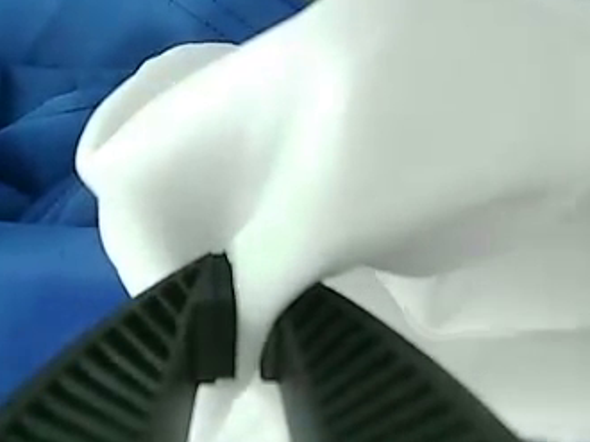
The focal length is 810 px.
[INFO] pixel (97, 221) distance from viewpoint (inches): 6.6
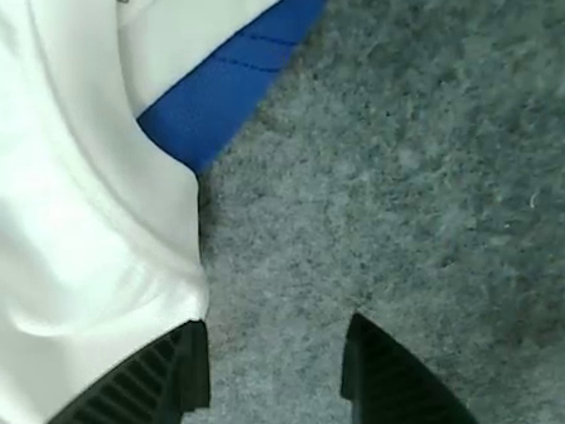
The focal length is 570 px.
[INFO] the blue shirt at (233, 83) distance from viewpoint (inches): 5.3
